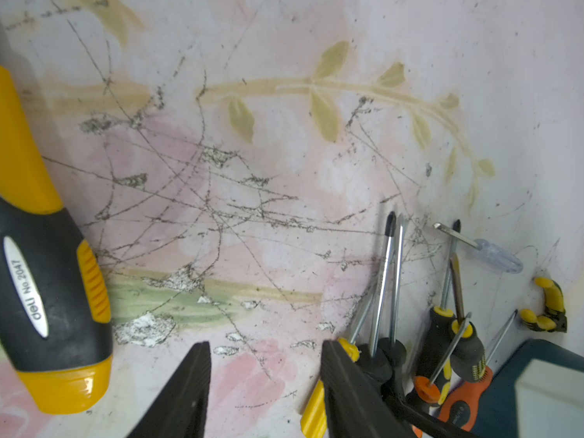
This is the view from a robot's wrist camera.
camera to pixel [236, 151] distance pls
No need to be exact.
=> Approx. 13cm.
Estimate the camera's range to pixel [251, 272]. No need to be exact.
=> Approx. 15cm.
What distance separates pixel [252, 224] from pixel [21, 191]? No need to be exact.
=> Approx. 10cm.
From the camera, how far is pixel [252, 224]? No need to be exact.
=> Approx. 15cm.
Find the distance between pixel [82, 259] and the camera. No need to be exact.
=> Approx. 10cm.
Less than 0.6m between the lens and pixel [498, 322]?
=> Yes.
